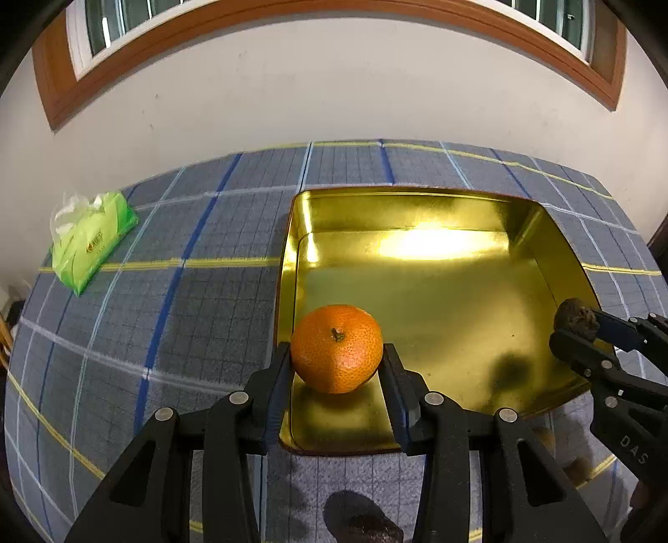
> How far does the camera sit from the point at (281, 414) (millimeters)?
About 80 millimeters
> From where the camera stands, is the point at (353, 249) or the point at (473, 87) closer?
The point at (353, 249)
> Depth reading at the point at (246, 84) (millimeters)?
About 347 millimeters
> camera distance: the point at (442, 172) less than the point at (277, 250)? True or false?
False
